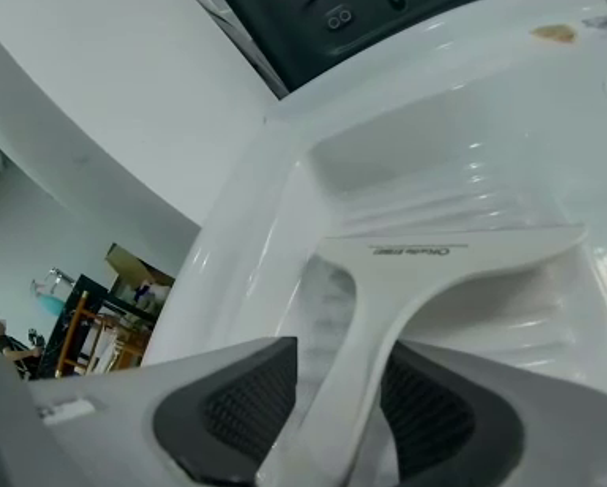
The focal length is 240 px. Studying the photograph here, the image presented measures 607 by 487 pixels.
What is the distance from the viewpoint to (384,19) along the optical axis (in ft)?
1.060

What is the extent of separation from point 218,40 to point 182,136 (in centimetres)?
16.0

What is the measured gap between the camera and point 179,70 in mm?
195

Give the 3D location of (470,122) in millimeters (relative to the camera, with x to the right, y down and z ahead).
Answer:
(119, -86, 132)

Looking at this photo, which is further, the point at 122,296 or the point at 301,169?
the point at 122,296

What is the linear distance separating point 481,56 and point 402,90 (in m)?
0.073

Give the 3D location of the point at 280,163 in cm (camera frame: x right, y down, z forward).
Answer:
(-2.1, -7.0, 20.4)

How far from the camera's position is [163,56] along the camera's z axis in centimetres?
18.1

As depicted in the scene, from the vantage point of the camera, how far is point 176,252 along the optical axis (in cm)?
26.6

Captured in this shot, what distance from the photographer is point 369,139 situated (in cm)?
17.5

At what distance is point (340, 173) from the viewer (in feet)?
0.665

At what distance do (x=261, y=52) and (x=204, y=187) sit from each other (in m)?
0.443

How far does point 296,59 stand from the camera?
1.344ft

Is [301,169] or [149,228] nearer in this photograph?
[301,169]

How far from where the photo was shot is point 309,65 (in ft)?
1.360

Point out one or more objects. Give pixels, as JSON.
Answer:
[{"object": "squeegee", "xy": [463, 252]}]

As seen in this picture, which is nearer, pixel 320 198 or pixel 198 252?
pixel 198 252

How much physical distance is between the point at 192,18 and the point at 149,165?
20.4 centimetres
